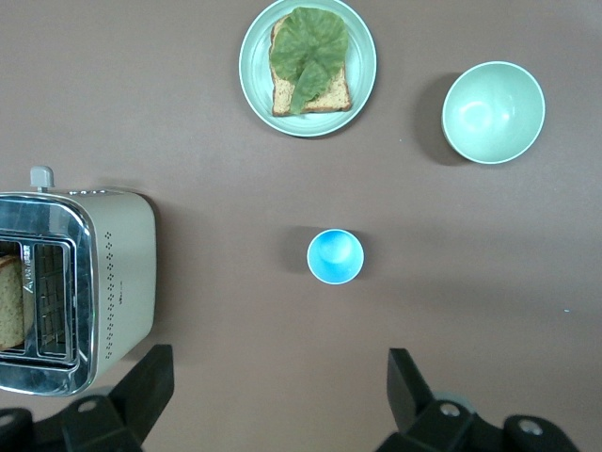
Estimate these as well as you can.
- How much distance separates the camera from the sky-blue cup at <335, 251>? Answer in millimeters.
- Looks like 574 millimetres.
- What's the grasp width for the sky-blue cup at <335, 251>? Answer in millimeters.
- The sky-blue cup at <335, 251>: about 84 millimetres.
